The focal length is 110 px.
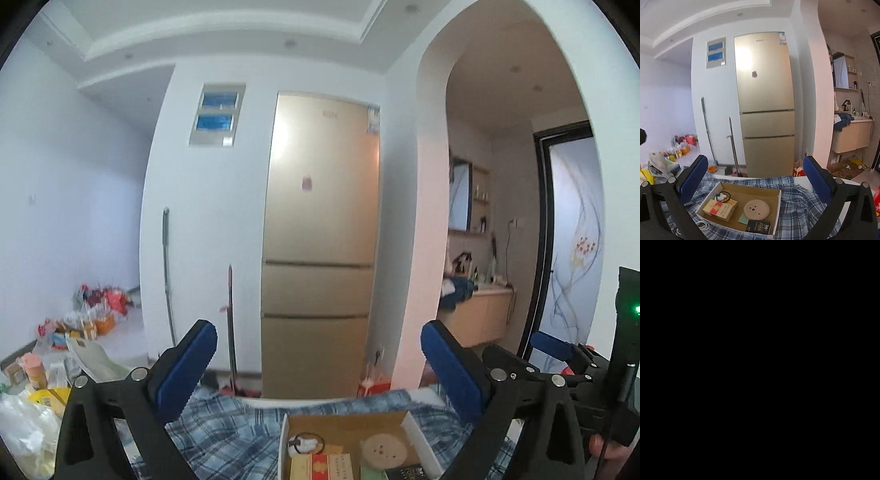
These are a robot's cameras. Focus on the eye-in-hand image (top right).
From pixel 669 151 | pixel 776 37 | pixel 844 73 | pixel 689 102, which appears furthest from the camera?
pixel 689 102

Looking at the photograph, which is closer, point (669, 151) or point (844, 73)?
point (844, 73)

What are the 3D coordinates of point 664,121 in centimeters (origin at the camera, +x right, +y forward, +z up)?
(-243.0, 211.9, -1.4)

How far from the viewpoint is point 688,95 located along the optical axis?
119.94 inches

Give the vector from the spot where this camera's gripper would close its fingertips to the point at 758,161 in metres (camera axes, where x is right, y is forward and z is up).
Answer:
(-0.007, 1.030, -0.399)

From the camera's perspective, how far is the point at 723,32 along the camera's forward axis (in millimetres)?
1383

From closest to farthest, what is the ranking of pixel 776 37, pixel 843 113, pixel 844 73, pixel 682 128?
pixel 776 37, pixel 843 113, pixel 844 73, pixel 682 128

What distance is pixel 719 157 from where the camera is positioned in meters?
1.783

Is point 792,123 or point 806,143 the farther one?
point 806,143

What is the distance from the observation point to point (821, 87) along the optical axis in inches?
41.11

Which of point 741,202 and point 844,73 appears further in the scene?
point 844,73

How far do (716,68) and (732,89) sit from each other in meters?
0.446

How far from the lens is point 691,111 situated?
3.206 metres

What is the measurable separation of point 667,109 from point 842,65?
3.989 metres

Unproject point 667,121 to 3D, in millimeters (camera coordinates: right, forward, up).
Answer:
(-2411, 2234, -36)

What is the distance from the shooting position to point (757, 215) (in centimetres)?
25.3

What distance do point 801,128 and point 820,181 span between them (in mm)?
1633

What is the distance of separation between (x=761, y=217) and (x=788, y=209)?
0.098m

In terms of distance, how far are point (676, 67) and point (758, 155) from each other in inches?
132.09

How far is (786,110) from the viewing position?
104.8 cm

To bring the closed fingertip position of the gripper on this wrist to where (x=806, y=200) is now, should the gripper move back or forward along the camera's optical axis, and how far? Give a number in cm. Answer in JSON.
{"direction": "forward", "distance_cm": 14.6}

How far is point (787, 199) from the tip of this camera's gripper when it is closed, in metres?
0.335

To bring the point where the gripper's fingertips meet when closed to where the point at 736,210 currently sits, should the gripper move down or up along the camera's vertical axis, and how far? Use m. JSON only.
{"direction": "down", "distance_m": 0.264}

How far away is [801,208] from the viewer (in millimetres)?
276

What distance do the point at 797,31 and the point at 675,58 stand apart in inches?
114.48

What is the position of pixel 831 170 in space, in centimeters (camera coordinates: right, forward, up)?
(112.8, 139.2, -77.1)

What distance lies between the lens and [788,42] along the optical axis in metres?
1.386
